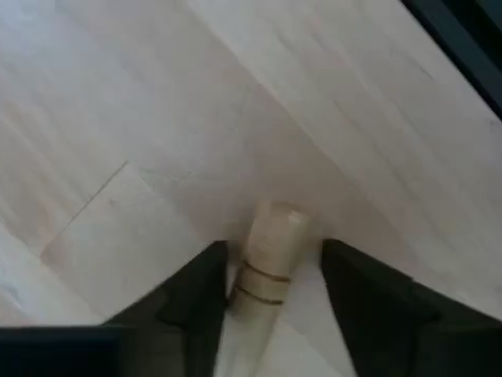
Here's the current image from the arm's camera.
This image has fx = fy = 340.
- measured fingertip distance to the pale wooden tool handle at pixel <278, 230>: 0.7 in
